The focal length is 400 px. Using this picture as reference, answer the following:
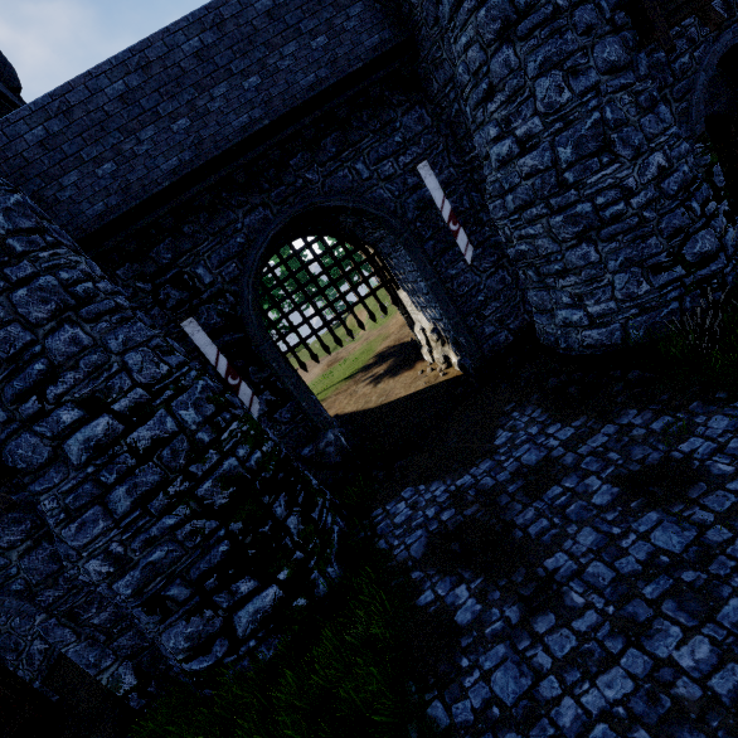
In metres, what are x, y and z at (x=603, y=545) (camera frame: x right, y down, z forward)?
(3.28, 2.47, 5.63)

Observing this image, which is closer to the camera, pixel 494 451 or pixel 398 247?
pixel 494 451

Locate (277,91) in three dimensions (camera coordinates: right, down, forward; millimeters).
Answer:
(-2117, -6433, 9336)

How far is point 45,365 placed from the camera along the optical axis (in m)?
6.28

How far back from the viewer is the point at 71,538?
21.4 feet

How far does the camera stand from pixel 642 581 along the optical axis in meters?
4.99

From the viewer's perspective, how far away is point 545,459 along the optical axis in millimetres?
7622

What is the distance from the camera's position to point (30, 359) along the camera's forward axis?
20.5 feet

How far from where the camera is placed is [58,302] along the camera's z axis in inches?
256

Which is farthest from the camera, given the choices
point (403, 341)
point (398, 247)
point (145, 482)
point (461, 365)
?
point (403, 341)

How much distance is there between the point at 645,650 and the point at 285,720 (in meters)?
4.73

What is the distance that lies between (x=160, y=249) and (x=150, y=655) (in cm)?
869

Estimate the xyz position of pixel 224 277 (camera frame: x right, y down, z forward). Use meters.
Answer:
(-3.64, -2.30, 10.16)

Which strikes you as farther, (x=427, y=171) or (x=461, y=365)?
(x=461, y=365)

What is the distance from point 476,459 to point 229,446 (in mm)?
5155

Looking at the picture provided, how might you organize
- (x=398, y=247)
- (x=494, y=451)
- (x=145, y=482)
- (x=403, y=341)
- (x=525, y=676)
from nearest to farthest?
(x=525, y=676), (x=145, y=482), (x=494, y=451), (x=398, y=247), (x=403, y=341)

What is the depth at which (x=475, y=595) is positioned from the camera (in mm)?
6106

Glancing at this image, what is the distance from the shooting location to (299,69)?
9.38m

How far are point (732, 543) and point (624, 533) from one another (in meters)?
1.15

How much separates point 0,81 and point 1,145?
8229 mm

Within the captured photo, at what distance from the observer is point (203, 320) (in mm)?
10187

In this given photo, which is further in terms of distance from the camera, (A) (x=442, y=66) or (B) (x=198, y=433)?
(A) (x=442, y=66)

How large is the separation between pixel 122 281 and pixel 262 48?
245 inches
